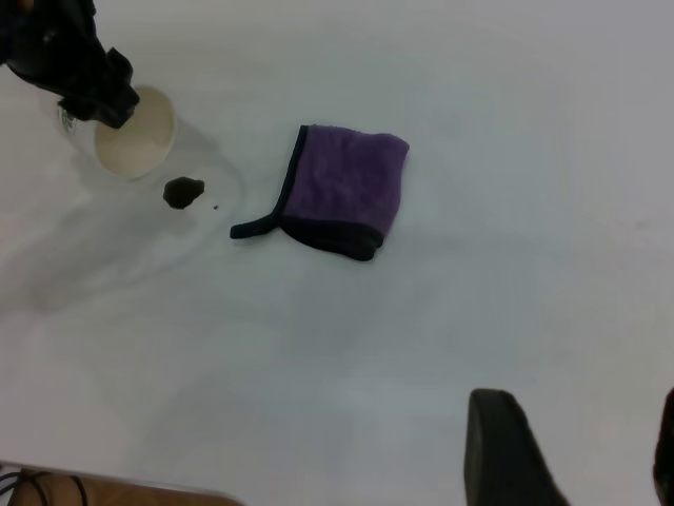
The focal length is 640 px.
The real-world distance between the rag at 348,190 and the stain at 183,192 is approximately 15.9 centimetres.
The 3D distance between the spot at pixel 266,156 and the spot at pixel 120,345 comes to 22.5 centimetres.
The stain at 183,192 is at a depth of 61.1 centimetres.
